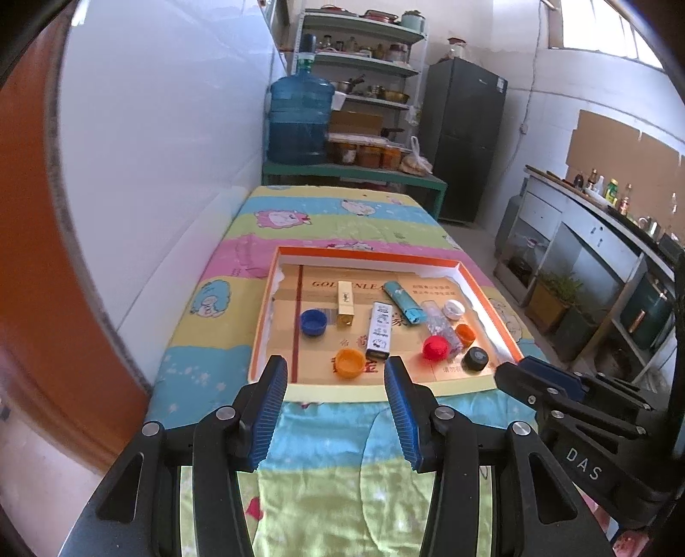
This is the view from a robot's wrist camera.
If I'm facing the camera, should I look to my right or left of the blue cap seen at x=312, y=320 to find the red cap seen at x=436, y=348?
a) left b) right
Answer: a) left
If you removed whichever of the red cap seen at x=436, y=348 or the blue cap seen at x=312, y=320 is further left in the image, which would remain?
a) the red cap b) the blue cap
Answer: a) the red cap
